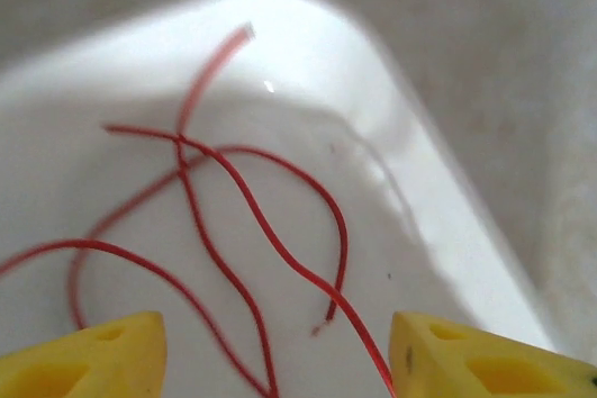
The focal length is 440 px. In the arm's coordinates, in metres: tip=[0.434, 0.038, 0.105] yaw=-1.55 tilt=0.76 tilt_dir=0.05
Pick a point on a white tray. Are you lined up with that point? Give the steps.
White tray: pixel (24, 170)
Spot straight below the gripper: (284, 321)
Error right in the picture ≈ -0.102 m
Error up in the picture ≈ 0.058 m
Picture right, in the arm's axes = (cos(yaw), sin(yaw)) = (cos(-1.55), sin(-1.55)) = (0.021, -1.000)
Picture up, in the arm's axes = (-sin(yaw), cos(yaw)) = (1.000, 0.021)
Move = error right × picture right + error up × picture up = -0.102 × (0.021, -1.000) + 0.058 × (1.000, 0.021) = (0.056, 0.103) m
Goal = tip + move = (0.434, 0.038) + (0.056, 0.103) = (0.490, 0.141) m
Length of the move = √(0.056² + 0.103²) = 0.117 m
Lined up (within 0.02 m)? 0.117 ≥ 0.02, so no
